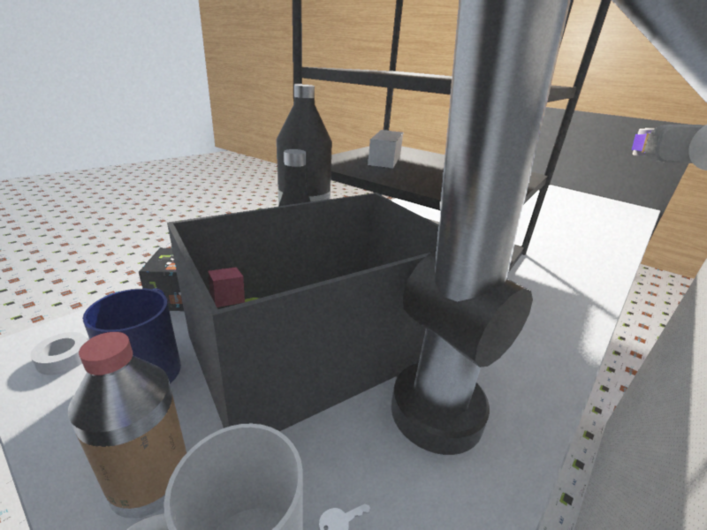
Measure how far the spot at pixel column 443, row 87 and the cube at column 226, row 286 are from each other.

about 37.8 centimeters

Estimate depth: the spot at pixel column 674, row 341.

about 102.7 centimeters

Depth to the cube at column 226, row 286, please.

about 42.4 centimeters

